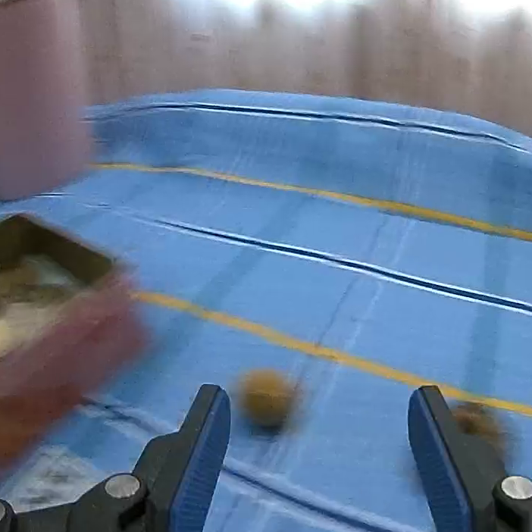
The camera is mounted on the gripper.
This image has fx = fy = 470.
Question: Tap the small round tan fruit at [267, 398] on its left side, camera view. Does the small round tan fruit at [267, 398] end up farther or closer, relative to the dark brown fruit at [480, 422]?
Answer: closer

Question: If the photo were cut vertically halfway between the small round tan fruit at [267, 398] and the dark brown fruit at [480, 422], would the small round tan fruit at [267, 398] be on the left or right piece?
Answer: left

